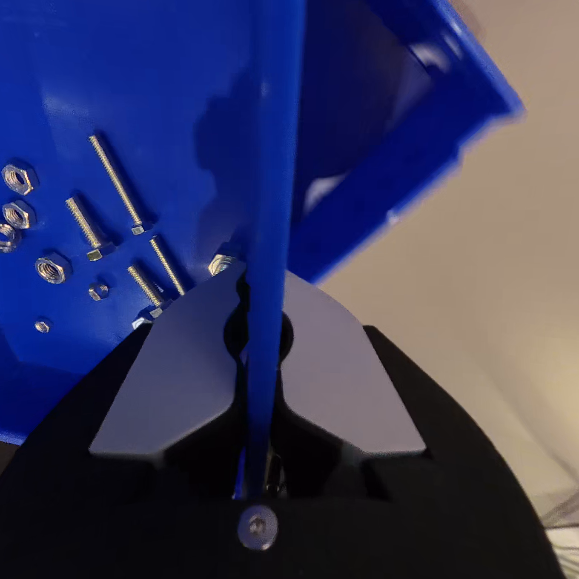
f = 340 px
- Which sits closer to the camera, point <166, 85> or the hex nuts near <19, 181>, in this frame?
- Point <166, 85> is nearer the lens.
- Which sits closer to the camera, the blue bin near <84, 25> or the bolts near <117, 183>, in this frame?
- The blue bin is nearer the lens.
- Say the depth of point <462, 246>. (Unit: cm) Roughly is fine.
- I'd say 33 centimetres.
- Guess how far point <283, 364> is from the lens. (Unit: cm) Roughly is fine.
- Roughly 8 centimetres.
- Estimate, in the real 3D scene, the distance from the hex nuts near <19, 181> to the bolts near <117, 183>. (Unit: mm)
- They're about 56 millimetres apart.
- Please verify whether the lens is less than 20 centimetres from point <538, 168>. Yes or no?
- No
